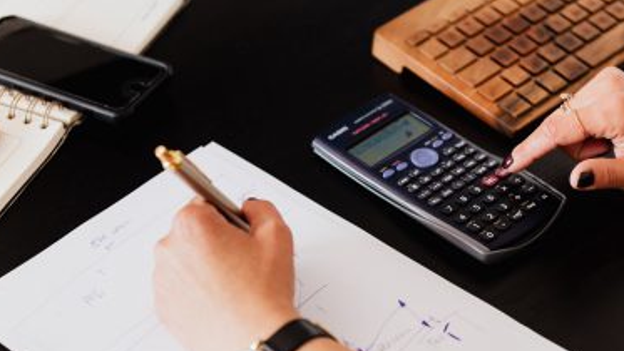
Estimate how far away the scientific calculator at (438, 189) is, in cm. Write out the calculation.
Endpoints: (345, 119), (538, 239)
Physical span ≈ 18.1 cm
Apparent span = √((538 − 345)² + (239 − 119)²) = 227 px
Focal length ≈ 890 px
Distance from the camera = focal length × physical span ÷ apparent span = 890 × 18.1 ÷ 227 = 71.0 cm
